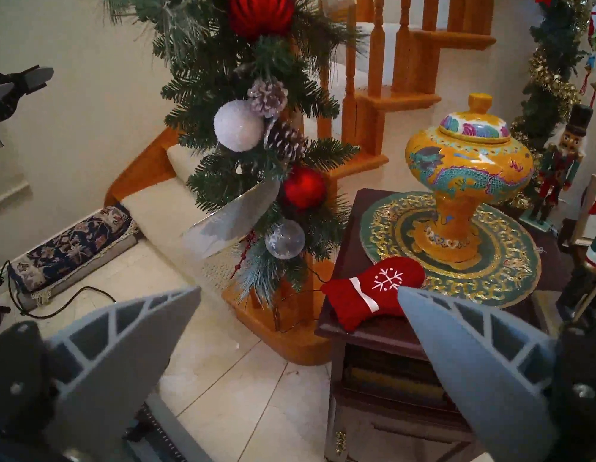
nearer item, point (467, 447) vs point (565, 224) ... Point (467, 447)
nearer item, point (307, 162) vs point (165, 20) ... Point (165, 20)
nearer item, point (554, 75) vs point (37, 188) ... Point (554, 75)
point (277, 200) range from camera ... 49 cm
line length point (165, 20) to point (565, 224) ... 140 cm
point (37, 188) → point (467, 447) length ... 189 cm
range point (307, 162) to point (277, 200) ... 8 cm
